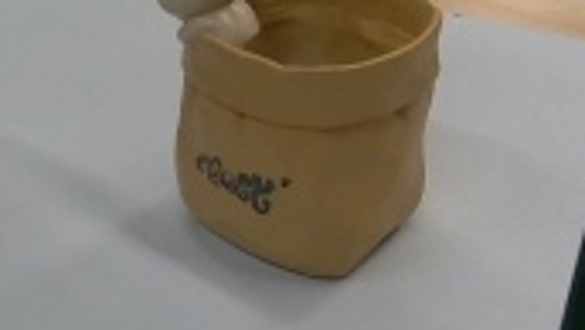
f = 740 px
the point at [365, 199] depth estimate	23.2 cm
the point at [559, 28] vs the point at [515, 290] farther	the point at [559, 28]
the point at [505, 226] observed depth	27.0 cm
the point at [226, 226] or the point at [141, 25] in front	the point at [226, 226]
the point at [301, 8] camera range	26.6 cm
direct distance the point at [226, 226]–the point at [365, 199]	4.9 cm
